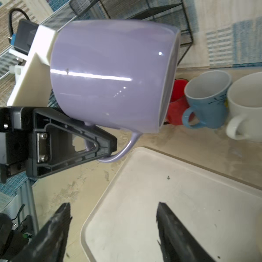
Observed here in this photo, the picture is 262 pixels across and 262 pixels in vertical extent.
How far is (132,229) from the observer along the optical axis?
0.313 m

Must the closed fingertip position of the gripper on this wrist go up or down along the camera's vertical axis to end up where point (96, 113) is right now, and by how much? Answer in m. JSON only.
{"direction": "up", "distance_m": 0.062}

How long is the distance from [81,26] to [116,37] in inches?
1.22

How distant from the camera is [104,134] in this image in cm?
14.4

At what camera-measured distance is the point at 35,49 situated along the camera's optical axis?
13.2 centimetres

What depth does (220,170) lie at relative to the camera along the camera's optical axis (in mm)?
313

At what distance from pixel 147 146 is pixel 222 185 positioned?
0.192 metres

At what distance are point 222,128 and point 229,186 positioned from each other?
0.421 ft

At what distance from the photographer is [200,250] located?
0.065 meters

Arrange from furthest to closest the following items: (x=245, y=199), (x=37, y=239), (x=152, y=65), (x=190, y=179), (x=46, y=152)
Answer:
(x=190, y=179) → (x=245, y=199) → (x=46, y=152) → (x=152, y=65) → (x=37, y=239)

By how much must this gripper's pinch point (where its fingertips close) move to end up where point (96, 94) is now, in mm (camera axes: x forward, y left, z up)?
(9, 12, 74)

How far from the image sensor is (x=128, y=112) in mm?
104

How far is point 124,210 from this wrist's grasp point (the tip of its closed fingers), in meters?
0.280

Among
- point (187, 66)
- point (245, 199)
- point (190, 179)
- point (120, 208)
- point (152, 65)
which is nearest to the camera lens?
point (152, 65)

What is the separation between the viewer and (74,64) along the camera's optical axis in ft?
0.332

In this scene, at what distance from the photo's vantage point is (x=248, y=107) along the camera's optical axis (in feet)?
0.849

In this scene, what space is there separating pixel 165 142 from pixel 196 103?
13.2 cm

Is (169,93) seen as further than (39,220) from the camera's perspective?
No

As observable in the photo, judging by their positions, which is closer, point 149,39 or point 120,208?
point 149,39

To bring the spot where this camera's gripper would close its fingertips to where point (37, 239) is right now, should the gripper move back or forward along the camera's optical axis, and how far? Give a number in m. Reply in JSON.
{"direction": "back", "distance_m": 0.034}

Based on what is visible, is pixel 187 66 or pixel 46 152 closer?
pixel 46 152

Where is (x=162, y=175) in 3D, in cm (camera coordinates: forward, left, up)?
(35.7, -7.0, -9.7)

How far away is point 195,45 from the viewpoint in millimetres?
516

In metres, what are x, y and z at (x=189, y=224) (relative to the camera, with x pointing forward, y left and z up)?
(0.276, -0.101, -0.155)

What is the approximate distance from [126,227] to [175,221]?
28.7 centimetres

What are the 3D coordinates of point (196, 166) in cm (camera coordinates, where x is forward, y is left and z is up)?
(33.9, -13.8, -7.1)
